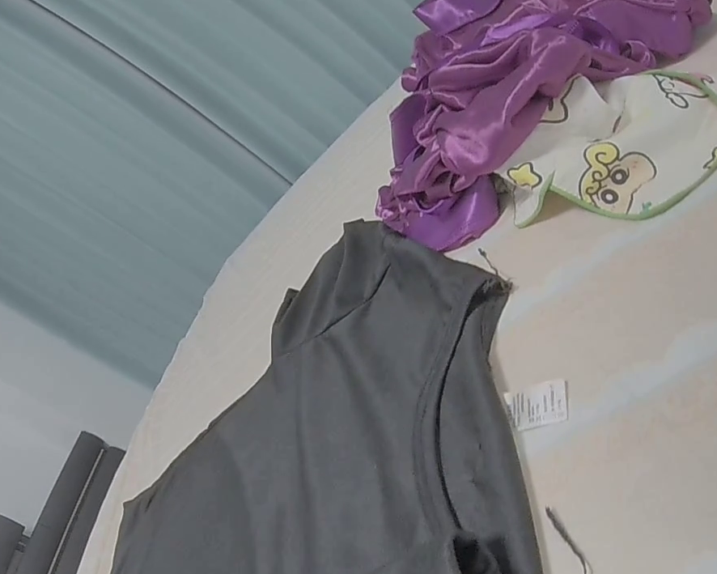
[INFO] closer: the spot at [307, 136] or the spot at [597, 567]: the spot at [597, 567]
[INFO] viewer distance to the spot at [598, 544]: 11 centimeters
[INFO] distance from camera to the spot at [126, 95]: 153 centimeters
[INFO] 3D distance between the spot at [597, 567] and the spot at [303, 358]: 29 centimeters
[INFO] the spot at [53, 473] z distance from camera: 177 centimeters
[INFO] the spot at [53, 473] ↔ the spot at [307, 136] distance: 210 centimeters
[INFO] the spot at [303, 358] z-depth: 36 centimeters
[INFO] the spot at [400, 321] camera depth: 29 centimeters
